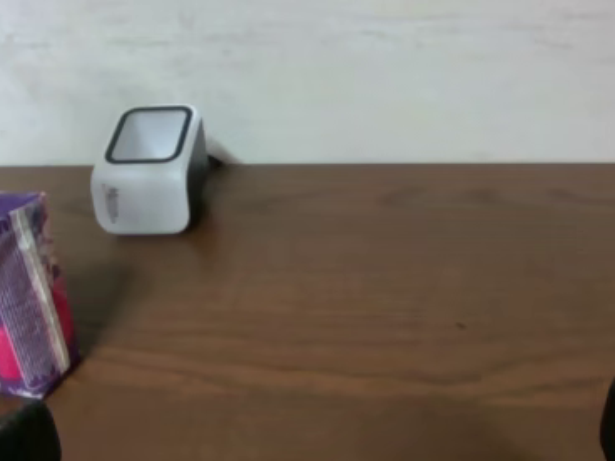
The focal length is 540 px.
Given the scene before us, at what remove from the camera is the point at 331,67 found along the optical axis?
0.550 meters

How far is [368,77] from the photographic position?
21.67 inches

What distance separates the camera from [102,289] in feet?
1.395

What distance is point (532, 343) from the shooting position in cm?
33.9

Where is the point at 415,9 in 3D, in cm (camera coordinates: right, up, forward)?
(10.2, 20.9, 51.3)

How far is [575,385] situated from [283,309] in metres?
0.192

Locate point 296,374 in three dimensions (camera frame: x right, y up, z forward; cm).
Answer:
(-0.6, -8.9, 33.1)

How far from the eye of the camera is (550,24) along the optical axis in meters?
0.505

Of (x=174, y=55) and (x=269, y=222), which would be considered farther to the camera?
(x=174, y=55)

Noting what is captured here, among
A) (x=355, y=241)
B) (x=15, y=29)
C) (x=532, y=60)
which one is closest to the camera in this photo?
(x=355, y=241)

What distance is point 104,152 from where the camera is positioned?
1.594ft

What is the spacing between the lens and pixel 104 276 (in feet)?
1.449

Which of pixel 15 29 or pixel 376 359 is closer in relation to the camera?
pixel 376 359

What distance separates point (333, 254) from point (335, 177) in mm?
146

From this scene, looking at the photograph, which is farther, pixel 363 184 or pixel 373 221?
pixel 363 184

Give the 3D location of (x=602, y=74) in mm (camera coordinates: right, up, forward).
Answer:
(286, 151, 521)

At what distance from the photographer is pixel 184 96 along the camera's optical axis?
58.4 centimetres

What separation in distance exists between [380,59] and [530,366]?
1.110ft

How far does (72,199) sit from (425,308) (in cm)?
38.7

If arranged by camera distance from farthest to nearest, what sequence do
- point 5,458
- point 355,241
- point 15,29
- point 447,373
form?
point 15,29, point 355,241, point 447,373, point 5,458

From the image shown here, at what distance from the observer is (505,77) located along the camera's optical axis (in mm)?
534

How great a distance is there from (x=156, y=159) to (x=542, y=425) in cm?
36.0

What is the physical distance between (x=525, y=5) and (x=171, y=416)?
0.462 meters
